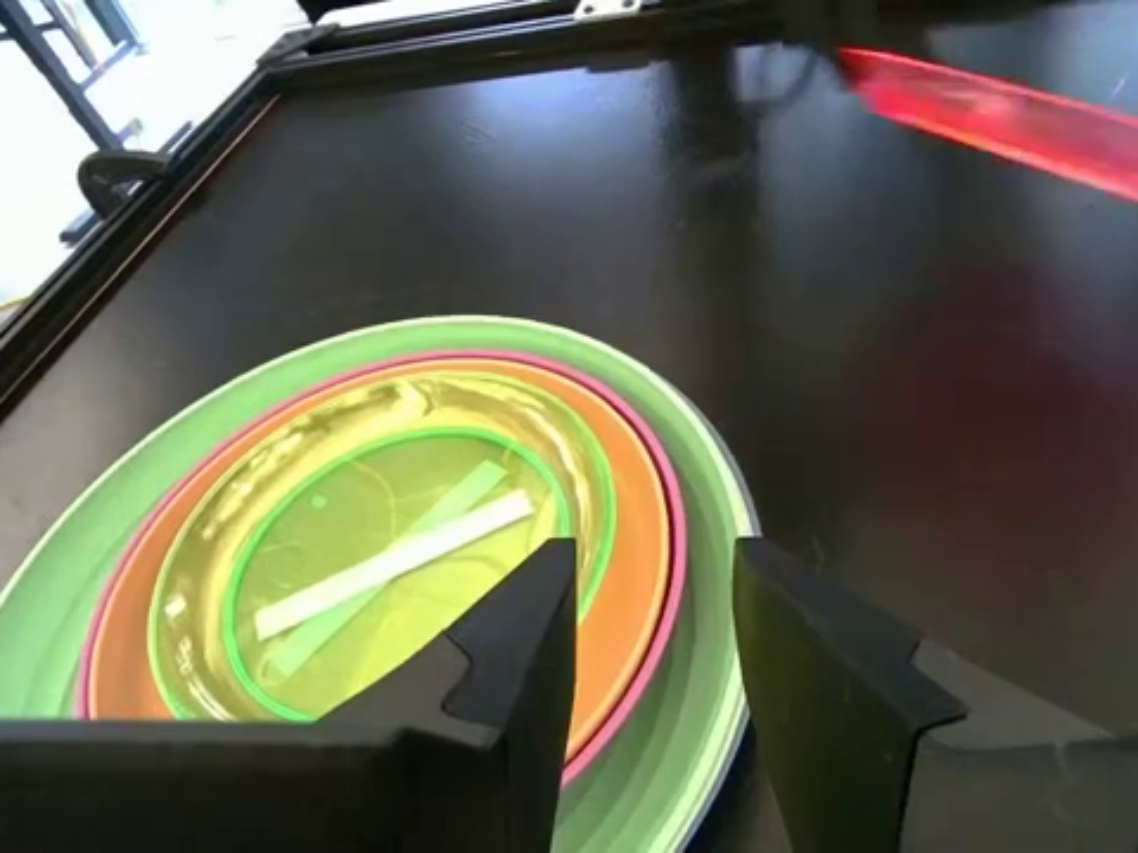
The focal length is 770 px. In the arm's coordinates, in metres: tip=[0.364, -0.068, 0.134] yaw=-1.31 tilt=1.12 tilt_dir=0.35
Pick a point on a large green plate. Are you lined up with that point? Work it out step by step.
Large green plate: pixel (634, 804)
Going straight down, the gripper lands at: (704, 796)
Error right in the image ≈ -0.018 m
Error up in the image ≈ 0.002 m
Image right, in the arm's axes = (cos(yaw), sin(yaw)) = (cos(-1.31), sin(-1.31)) = (0.258, -0.966)
Image up, in the arm's axes = (-sin(yaw), cos(yaw)) = (0.966, 0.258)
Move = error right * image right + error up * image up = -0.018 * (0.258, -0.966) + 0.002 * (0.966, 0.258) = (-0.003, 0.018) m
New position = tip + move = (0.364, -0.068) + (-0.003, 0.018) = (0.361, -0.050) m
Distance to move = sqrt((-0.003)^2 + 0.018^2) = 0.018 m
Lined up (within 0.02 m)? 0.018 < 0.02, so yes
